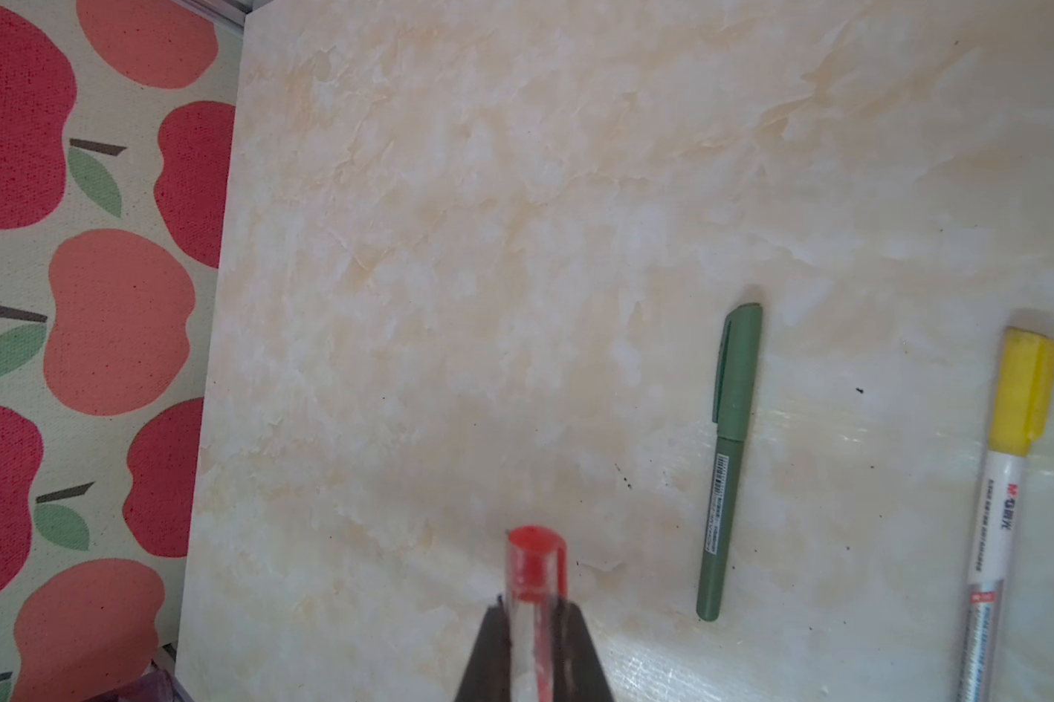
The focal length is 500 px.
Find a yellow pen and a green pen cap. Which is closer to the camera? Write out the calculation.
Yellow pen: at (1030, 351), depth ~ 17.1 cm
Green pen cap: at (742, 323), depth ~ 22.5 cm
Comparison: 17.1 < 22.5
Closer: yellow pen
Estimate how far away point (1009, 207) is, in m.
0.184
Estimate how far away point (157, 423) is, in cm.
58.4
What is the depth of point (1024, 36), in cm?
18.4
